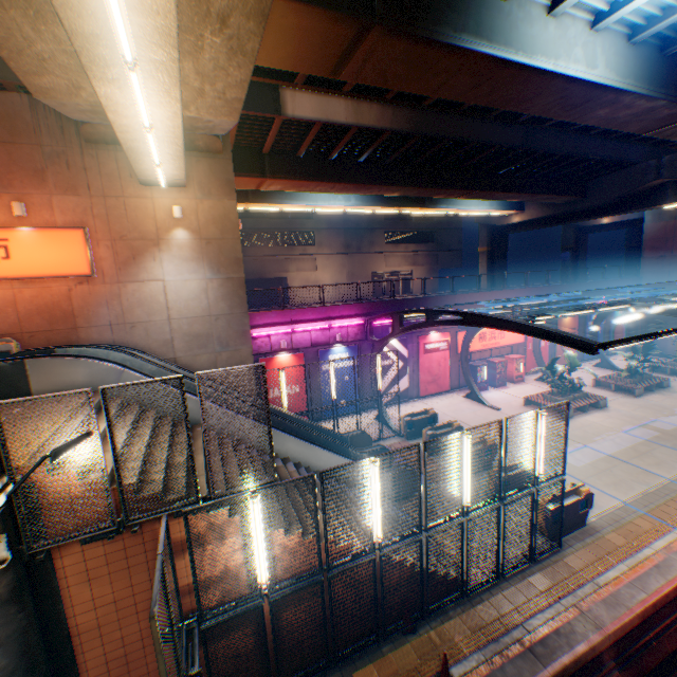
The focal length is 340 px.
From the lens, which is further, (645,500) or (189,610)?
(645,500)

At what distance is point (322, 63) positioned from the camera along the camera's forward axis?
8.25 m

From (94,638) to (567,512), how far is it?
41.9 ft

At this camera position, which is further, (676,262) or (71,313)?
(676,262)

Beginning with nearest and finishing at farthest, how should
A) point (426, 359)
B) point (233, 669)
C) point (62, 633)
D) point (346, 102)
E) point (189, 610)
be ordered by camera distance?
point (62, 633)
point (189, 610)
point (233, 669)
point (346, 102)
point (426, 359)

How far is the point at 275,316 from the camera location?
753 inches

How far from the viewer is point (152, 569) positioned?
611 centimetres

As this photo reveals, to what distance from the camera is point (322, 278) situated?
41625 millimetres

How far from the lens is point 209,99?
7996 millimetres

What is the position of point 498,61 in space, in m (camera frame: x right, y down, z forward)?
(4.07, -7.02, 8.59)

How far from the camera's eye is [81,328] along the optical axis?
1212 centimetres

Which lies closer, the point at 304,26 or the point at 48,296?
the point at 304,26

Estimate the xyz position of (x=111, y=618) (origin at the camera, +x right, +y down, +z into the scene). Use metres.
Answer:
(-3.98, 4.91, 5.94)

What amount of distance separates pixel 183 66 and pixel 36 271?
8.91 meters

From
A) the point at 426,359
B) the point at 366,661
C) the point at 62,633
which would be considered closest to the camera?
the point at 62,633

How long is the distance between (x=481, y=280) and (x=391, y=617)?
1414 inches

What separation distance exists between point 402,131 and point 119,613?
19106mm

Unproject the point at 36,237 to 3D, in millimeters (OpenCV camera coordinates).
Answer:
(-9946, -3327, 11148)

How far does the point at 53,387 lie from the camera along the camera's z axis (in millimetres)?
8422

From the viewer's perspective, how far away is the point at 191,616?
643 centimetres

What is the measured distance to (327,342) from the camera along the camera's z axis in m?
20.5

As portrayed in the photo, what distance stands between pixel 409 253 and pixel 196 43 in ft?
139

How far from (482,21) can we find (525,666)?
48.9ft
